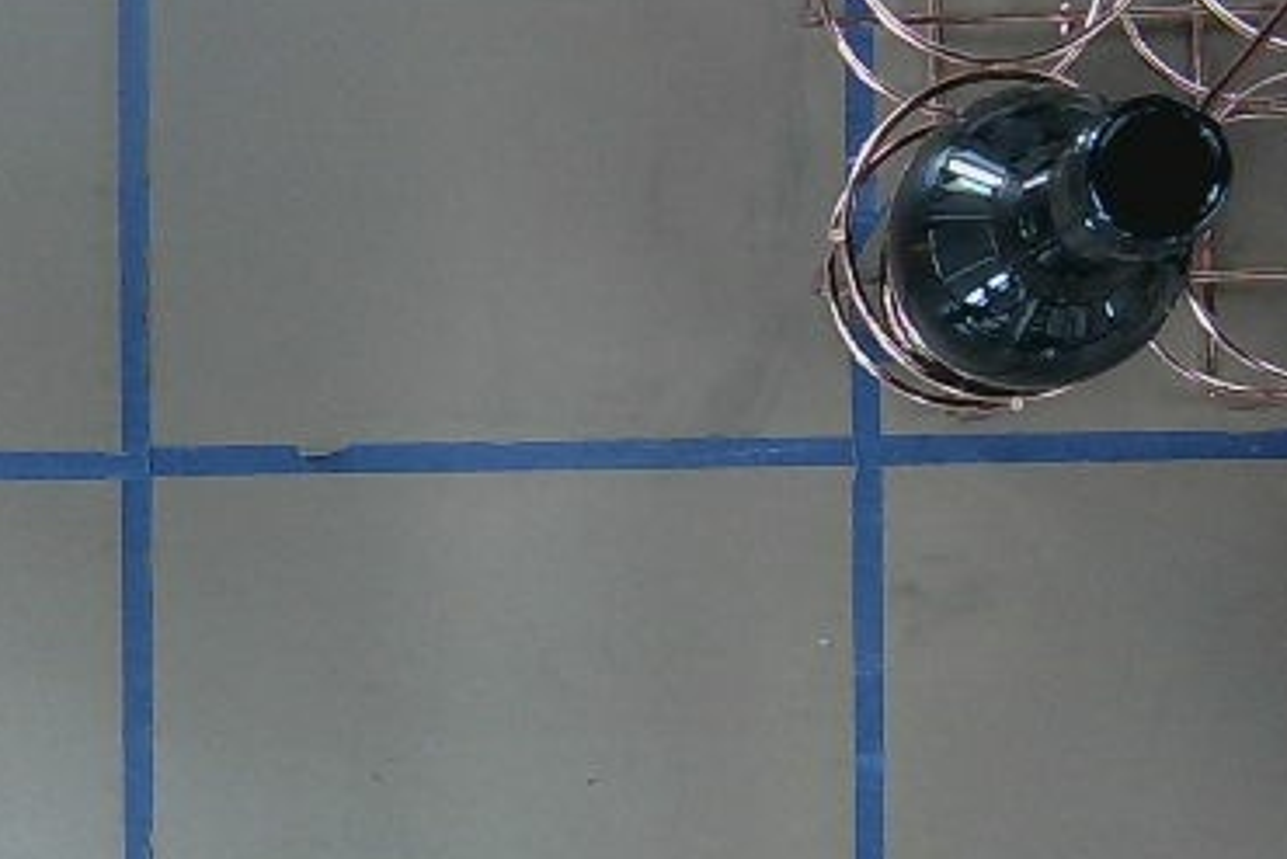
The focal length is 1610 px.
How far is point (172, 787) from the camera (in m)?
0.539
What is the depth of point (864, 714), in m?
0.537
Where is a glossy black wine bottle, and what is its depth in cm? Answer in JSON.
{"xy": [1052, 210], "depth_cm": 31.2}
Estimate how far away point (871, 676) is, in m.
0.537
